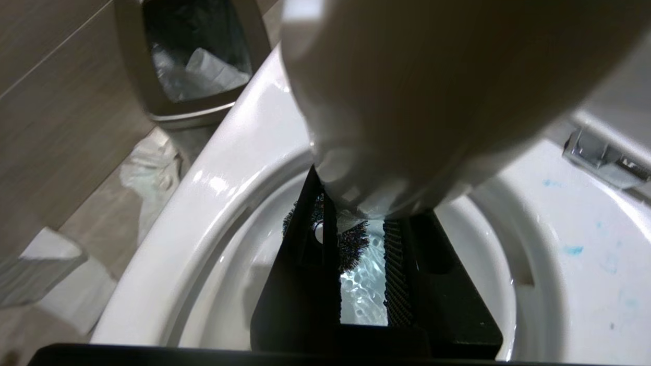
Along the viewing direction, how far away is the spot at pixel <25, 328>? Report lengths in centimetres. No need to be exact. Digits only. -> 61
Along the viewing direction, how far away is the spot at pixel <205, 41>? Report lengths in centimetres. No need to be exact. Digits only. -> 56
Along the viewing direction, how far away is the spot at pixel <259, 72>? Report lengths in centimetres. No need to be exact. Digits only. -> 30
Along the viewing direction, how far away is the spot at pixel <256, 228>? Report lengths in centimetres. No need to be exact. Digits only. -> 34
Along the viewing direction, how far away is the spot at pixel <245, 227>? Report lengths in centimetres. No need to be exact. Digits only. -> 32
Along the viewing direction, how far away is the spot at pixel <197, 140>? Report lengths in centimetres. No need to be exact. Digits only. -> 47
